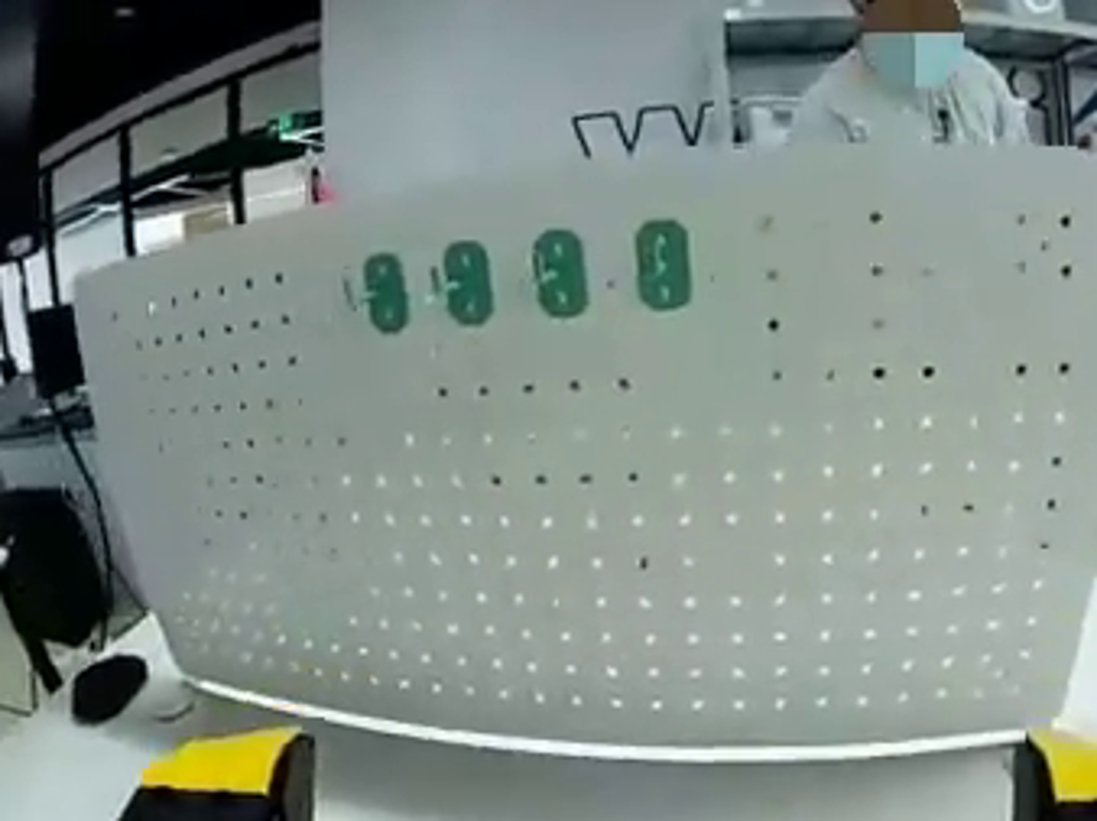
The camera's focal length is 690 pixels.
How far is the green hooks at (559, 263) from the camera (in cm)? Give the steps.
True size ≈ 4.3 cm
Opposite edges: (559, 232), (559, 316)
Size in the image = 316 - 232 = 84 px
Distance = focal length × true size / size in the image = 690 × 4.3 / 84 = 35.3 cm
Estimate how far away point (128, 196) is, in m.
3.451
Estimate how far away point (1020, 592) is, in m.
0.352
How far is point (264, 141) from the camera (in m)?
3.313
